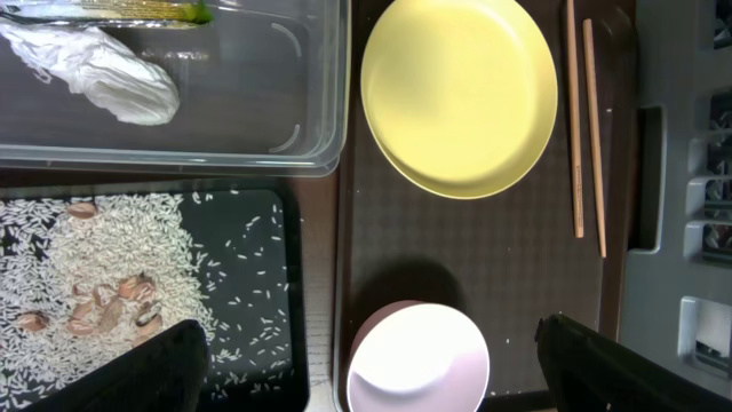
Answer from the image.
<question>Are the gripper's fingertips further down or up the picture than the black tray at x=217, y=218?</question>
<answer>down</answer>
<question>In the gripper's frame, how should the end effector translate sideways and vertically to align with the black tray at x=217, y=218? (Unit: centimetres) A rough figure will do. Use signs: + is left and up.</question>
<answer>12, -6</answer>
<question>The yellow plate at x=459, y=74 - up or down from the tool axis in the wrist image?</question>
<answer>up</answer>
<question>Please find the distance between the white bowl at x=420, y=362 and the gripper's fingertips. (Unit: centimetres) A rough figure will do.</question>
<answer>26</answer>
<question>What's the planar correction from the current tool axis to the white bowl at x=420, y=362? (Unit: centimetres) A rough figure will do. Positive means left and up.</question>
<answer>-5, -20</answer>
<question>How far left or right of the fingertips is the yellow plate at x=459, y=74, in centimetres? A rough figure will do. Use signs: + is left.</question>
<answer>-8</answer>
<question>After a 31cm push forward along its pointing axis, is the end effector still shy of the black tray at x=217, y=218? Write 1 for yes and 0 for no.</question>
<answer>0</answer>
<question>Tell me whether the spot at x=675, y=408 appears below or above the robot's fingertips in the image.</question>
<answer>below</answer>
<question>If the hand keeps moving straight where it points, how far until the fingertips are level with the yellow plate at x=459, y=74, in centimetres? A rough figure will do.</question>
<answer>28</answer>
